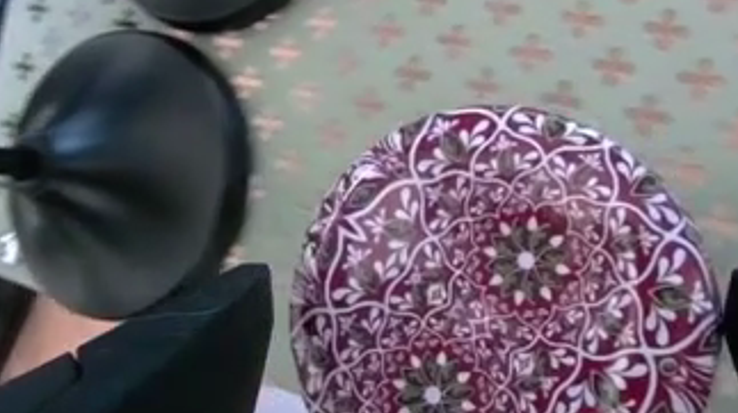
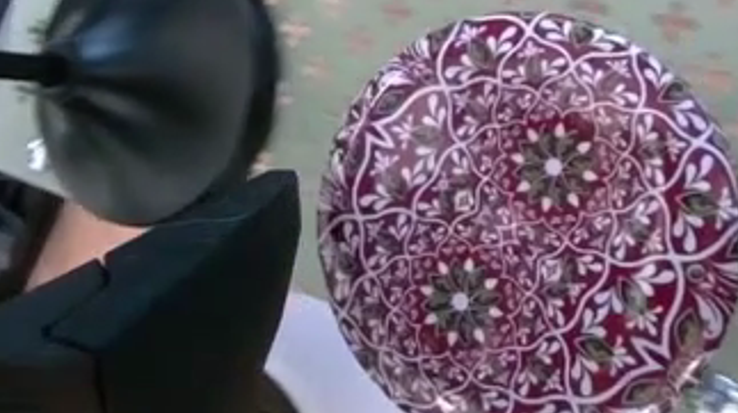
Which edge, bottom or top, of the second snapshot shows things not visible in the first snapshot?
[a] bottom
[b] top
[a] bottom
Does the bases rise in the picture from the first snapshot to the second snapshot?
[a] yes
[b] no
[a] yes
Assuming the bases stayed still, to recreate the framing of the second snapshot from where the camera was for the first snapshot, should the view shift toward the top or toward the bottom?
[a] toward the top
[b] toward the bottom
[b] toward the bottom
